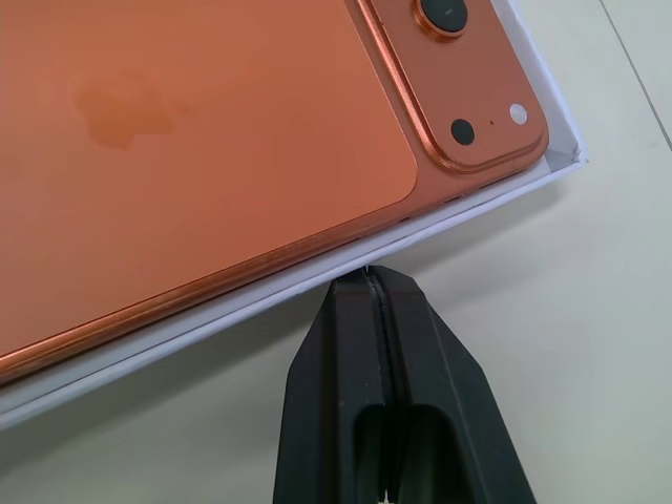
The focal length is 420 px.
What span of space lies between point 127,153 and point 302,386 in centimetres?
5.4

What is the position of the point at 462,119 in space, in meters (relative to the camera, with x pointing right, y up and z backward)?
(0.033, 0.033, -0.102)

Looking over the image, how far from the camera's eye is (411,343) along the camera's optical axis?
66mm

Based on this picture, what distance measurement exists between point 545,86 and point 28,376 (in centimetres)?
15.3

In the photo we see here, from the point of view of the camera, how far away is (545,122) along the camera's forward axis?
0.112 meters

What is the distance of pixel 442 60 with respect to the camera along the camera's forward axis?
0.104 meters

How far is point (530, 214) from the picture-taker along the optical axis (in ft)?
0.451

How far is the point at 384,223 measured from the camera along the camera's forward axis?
0.089 m

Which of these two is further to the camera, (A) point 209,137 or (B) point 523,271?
(B) point 523,271

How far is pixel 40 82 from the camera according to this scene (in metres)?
0.077

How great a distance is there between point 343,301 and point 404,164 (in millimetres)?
37

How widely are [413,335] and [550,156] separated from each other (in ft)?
0.292

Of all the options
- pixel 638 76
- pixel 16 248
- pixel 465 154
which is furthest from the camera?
pixel 638 76

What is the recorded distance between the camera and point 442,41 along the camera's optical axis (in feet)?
0.346

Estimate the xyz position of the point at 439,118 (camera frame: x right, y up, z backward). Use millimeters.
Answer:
(26, 32, -99)

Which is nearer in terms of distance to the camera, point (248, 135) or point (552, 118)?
point (248, 135)

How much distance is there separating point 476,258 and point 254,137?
0.078m

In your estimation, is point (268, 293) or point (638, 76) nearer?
point (268, 293)

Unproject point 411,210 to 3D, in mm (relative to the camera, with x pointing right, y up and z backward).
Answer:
(18, 9, -92)

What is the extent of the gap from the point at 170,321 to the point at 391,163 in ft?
0.184

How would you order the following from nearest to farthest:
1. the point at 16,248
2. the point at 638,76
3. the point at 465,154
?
the point at 16,248 → the point at 465,154 → the point at 638,76

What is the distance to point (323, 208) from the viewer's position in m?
0.084

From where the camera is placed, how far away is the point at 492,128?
0.347ft
